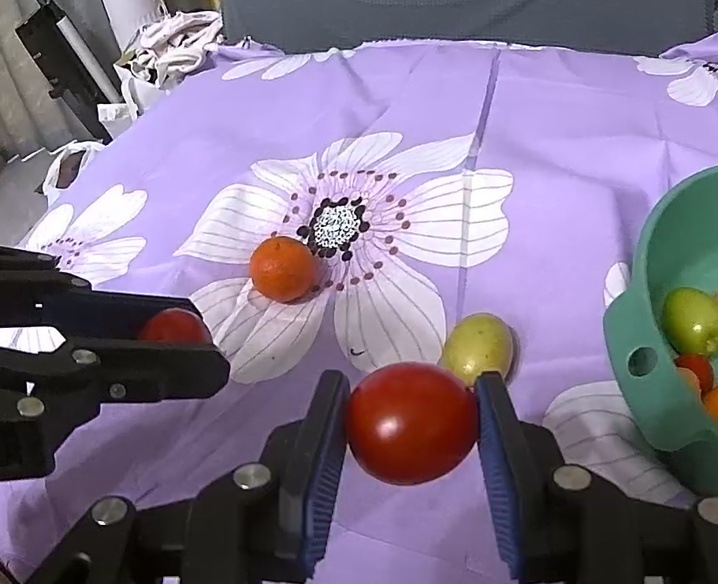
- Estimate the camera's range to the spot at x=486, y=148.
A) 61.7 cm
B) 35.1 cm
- B
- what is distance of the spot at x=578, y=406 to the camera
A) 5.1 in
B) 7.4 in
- B
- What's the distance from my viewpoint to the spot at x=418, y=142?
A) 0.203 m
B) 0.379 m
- B
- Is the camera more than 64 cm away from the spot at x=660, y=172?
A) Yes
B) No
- B
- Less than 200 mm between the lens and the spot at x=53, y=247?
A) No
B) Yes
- A
